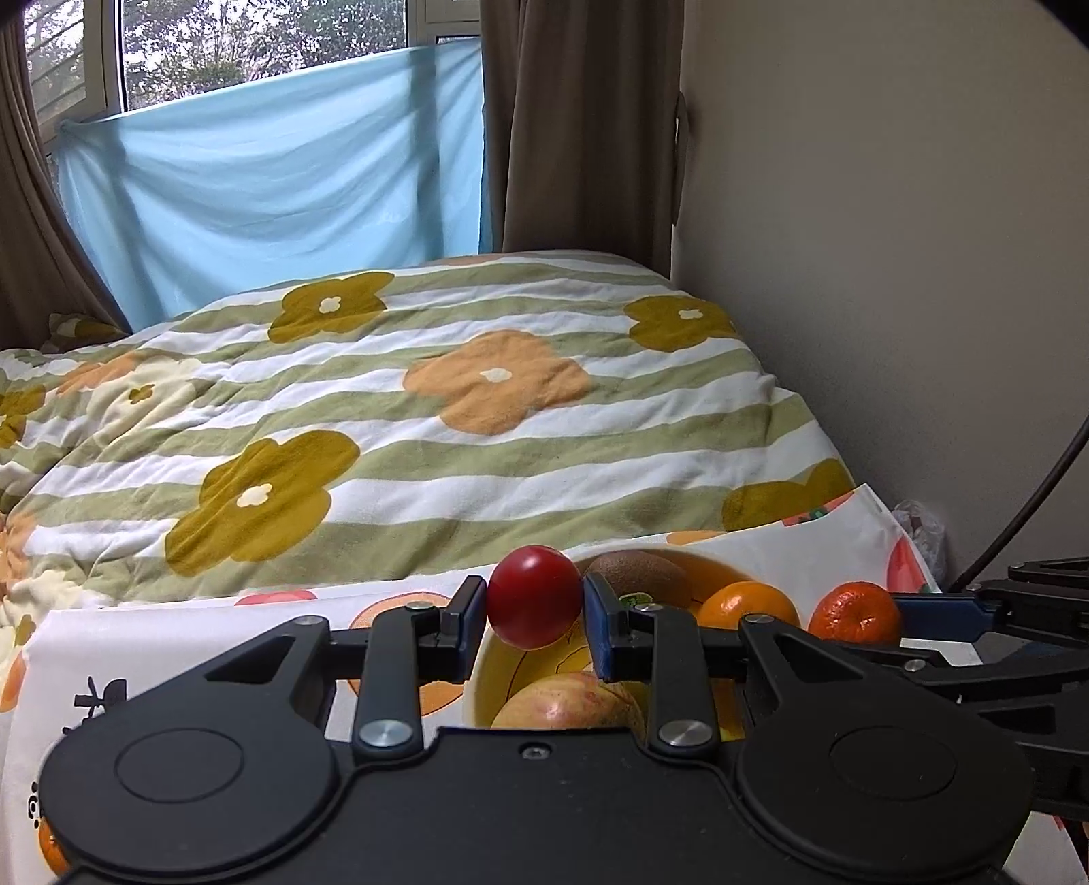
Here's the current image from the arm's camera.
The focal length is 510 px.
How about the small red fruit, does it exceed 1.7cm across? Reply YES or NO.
YES.
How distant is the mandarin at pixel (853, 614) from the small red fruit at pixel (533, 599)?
12cm.
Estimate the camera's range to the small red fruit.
14cm.
